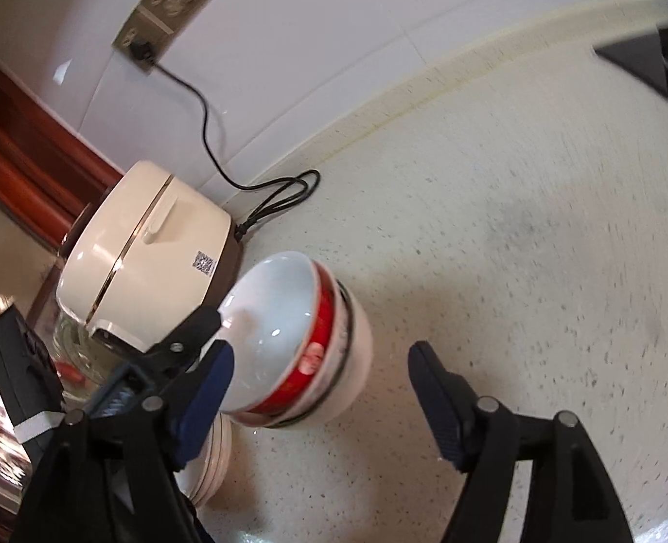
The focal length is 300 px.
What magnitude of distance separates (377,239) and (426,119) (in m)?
0.184

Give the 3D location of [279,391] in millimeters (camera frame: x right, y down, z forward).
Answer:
(-25, 56, 129)

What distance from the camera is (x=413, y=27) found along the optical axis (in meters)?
0.273

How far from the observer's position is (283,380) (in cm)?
12.8

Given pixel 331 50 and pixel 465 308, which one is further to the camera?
pixel 331 50

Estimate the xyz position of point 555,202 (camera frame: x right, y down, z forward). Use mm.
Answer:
(160, -48, 168)

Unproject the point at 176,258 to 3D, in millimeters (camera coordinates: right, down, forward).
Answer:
(-186, -15, 320)

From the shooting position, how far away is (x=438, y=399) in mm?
83

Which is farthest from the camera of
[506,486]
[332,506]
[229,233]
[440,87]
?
[229,233]

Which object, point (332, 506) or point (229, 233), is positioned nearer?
point (332, 506)

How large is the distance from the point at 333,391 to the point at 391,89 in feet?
1.226

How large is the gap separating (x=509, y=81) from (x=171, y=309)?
490mm

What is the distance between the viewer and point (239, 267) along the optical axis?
1.387ft

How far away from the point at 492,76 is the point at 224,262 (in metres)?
0.437

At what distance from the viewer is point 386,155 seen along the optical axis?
1.100ft

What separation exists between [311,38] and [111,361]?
84.8cm

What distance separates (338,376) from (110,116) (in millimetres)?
556

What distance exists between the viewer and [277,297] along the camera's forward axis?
0.634 ft

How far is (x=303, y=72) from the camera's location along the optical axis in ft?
1.102

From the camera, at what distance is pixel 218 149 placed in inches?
17.13

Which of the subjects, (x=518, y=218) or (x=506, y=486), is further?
(x=518, y=218)

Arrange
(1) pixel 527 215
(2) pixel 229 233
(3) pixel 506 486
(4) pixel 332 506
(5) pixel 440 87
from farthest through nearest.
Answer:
(2) pixel 229 233
(5) pixel 440 87
(1) pixel 527 215
(4) pixel 332 506
(3) pixel 506 486

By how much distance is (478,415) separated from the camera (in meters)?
0.070
